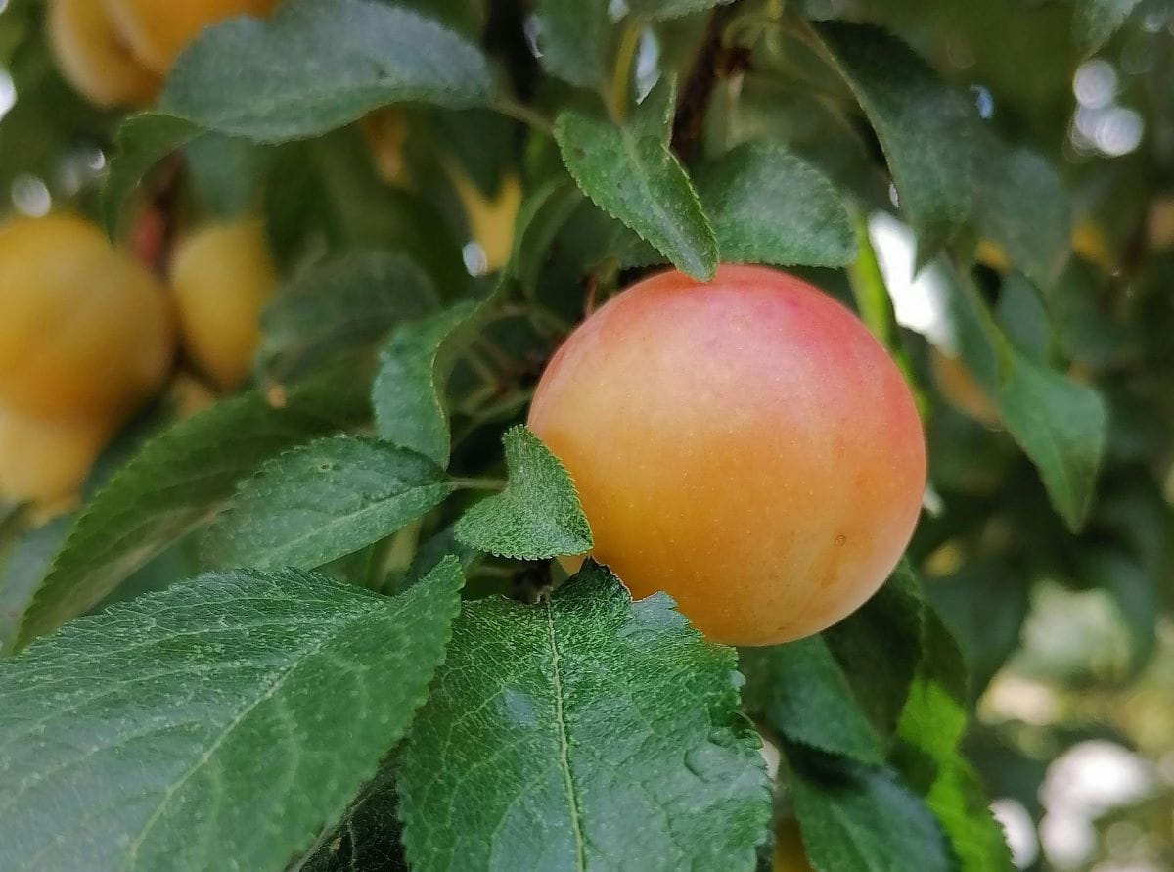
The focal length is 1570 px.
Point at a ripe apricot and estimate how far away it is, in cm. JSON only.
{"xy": [738, 449], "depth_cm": 14.4}
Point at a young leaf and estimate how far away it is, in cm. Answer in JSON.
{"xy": [176, 492], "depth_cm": 17.8}
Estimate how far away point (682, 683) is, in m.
0.135
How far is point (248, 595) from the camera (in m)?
0.141
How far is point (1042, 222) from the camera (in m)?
0.200
